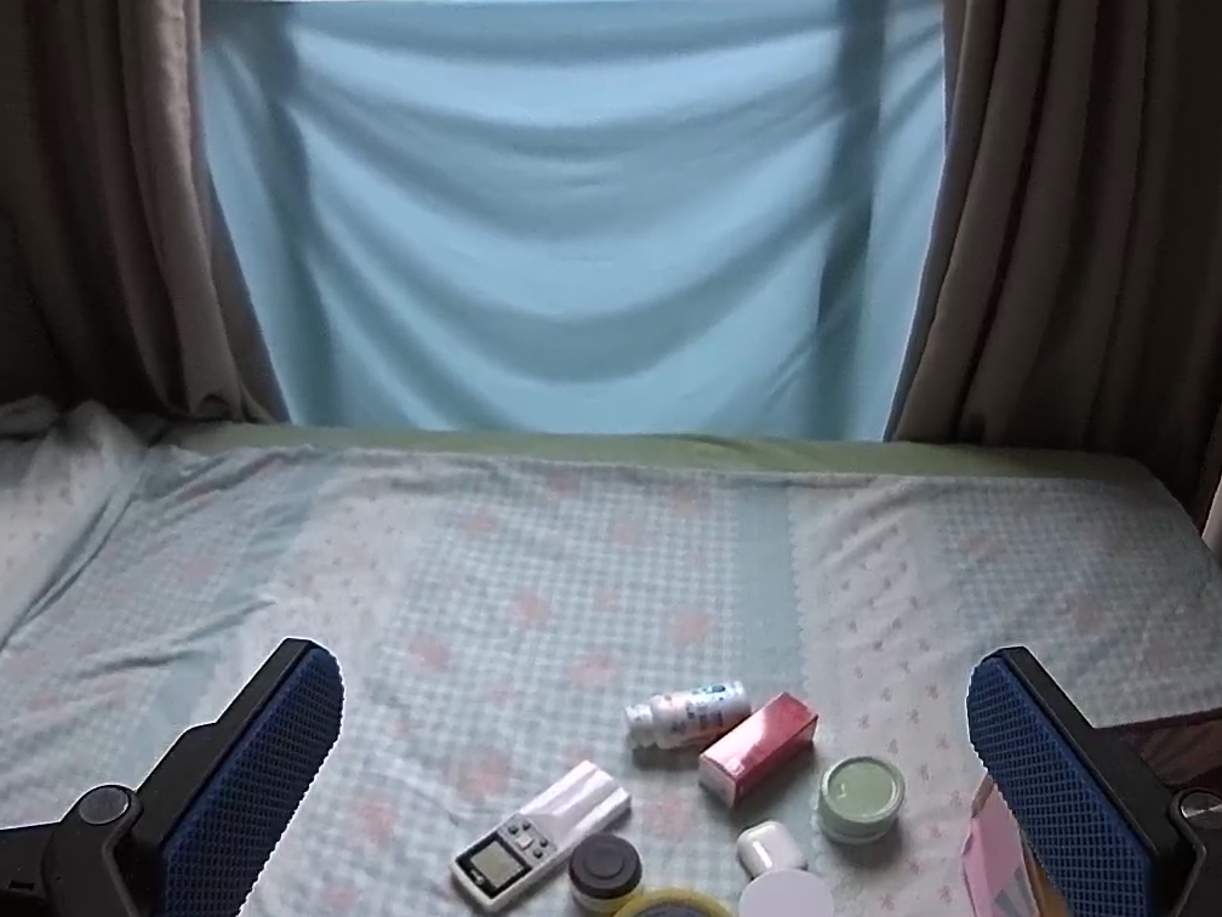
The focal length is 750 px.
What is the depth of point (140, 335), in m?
0.979
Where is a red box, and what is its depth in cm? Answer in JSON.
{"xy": [776, 732], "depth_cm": 59.7}
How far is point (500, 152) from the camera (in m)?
1.085
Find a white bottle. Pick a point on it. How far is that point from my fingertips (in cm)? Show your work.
Where the fingertips would meet: at (658, 631), depth ≈ 13.1 cm
White bottle: at (681, 721), depth ≈ 60.8 cm
Forward = object depth - fingertip depth = 60.8 - 13.1 = 47.7 cm
Right of the fingertips ≈ 1.9 cm
Down from the fingertips ≈ 20.9 cm
Total distance = √(forward² + right² + down²) = √(47.7² + 1.9² + 20.9²) = 52.1 cm
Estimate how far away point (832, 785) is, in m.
0.555
